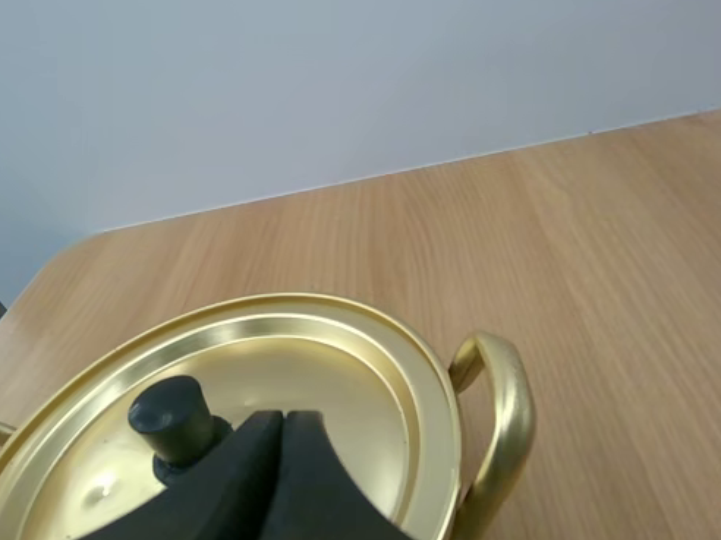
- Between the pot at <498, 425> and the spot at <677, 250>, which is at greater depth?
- The spot at <677, 250>.
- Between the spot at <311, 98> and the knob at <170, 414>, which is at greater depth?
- The spot at <311, 98>.
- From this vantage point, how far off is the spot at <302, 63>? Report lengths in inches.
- Roughly 17.3 inches.
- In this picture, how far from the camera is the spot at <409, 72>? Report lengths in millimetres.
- Roughly 440 millimetres.
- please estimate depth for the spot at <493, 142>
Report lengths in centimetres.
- Roughly 47.1 centimetres.
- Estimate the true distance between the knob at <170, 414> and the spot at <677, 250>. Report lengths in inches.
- Roughly 11.4 inches.
